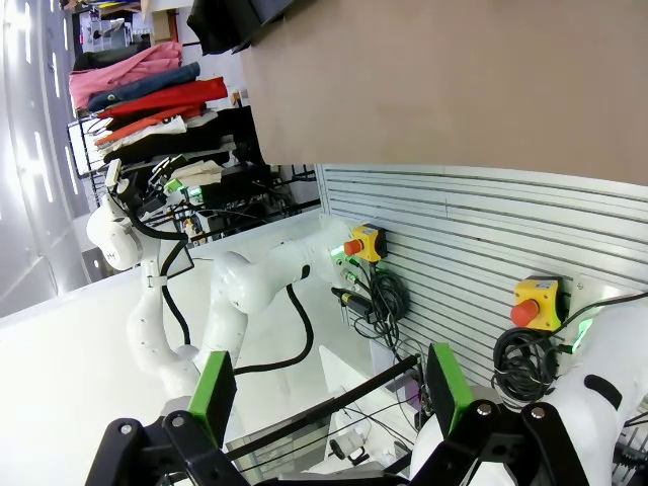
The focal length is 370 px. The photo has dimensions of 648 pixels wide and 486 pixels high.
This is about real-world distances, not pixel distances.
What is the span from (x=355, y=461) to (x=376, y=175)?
101.7cm

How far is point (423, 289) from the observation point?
0.876 metres

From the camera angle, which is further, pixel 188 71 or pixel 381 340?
pixel 188 71

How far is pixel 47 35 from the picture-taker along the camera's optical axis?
12.751 ft

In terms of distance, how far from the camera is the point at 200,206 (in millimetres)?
3056

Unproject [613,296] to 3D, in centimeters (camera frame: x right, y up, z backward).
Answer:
(44.9, -7.5, -44.6)

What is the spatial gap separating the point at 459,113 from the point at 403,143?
0.424 ft

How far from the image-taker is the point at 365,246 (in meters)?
0.928

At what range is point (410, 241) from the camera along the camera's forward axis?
0.862 m

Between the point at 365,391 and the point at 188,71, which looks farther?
the point at 188,71

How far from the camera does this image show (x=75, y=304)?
39.30 inches

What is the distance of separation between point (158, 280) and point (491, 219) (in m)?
0.824

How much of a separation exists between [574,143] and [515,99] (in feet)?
0.298

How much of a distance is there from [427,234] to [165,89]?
5.709ft

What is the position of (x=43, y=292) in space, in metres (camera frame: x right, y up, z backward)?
(-3.132, -0.488, -3.212)

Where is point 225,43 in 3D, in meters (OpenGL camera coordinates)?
(-0.259, 0.531, -0.826)

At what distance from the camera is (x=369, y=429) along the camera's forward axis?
114.1 cm

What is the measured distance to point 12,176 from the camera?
291.5cm

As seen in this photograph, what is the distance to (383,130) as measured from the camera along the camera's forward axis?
23.94 inches

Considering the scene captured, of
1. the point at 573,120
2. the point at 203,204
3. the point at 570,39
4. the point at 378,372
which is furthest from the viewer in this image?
the point at 203,204

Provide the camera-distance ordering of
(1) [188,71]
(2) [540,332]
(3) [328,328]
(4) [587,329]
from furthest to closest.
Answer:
(1) [188,71] > (3) [328,328] > (2) [540,332] > (4) [587,329]

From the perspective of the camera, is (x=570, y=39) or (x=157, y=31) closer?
(x=570, y=39)

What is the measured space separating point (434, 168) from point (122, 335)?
1.074m
